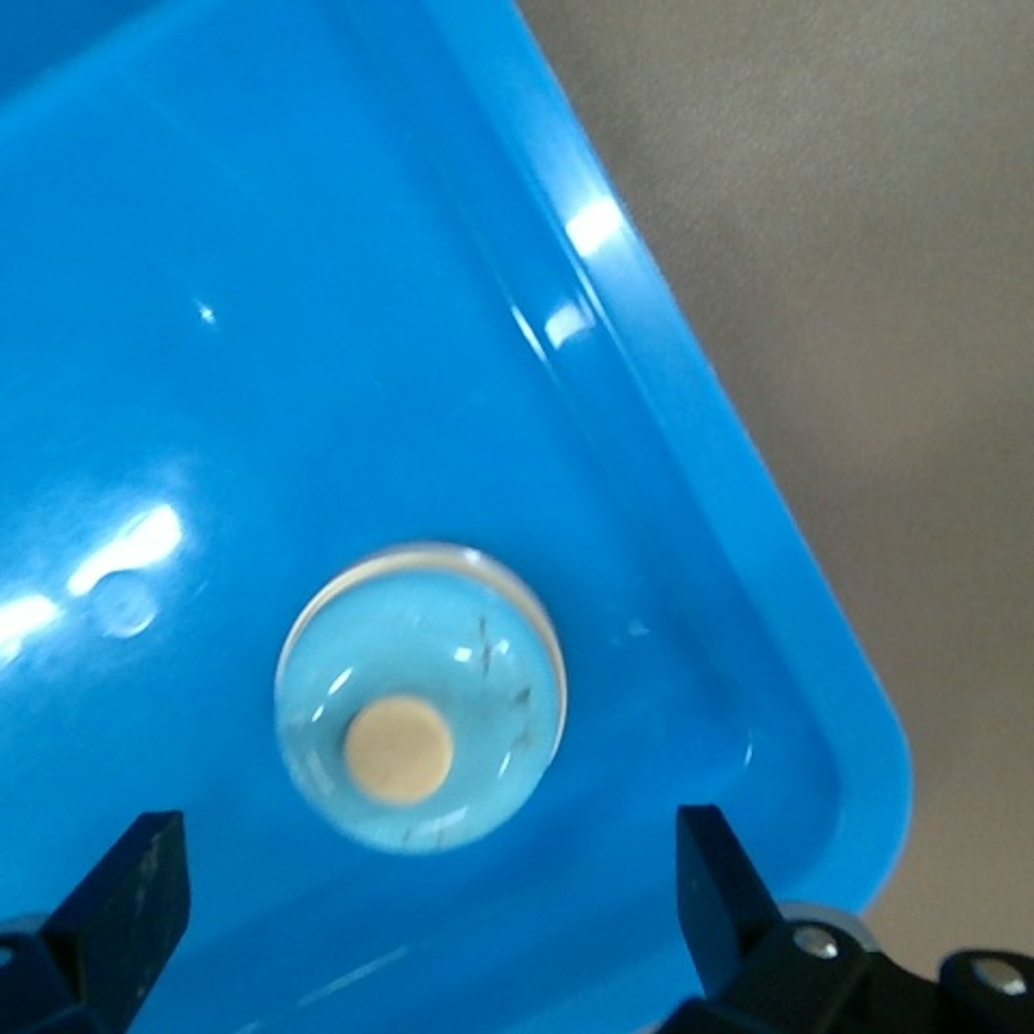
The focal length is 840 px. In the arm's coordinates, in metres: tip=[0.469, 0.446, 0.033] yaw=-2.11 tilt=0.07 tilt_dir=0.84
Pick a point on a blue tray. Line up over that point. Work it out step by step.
Blue tray: at (287, 274)
Spot straight below the gripper: (430, 823)
Error right in the picture ≈ -0.035 m
Error up in the picture ≈ 0.113 m
Picture right, in the arm's axes = (cos(yaw), sin(yaw)) = (cos(-2.11), sin(-2.11)) = (-0.513, -0.858)
Picture up, in the arm's axes = (-sin(yaw), cos(yaw)) = (0.858, -0.513)
Move = error right × picture right + error up × picture up = -0.035 × (-0.513, -0.858) + 0.113 × (0.858, -0.513) = (0.115, -0.028) m
Target = tip + move = (0.469, 0.446) + (0.115, -0.028) = (0.584, 0.418) m
Length of the move = √(0.115² + (-0.028)²) = 0.118 m
Already lined up (within 0.02 m)? 0.118 ≥ 0.02, so no
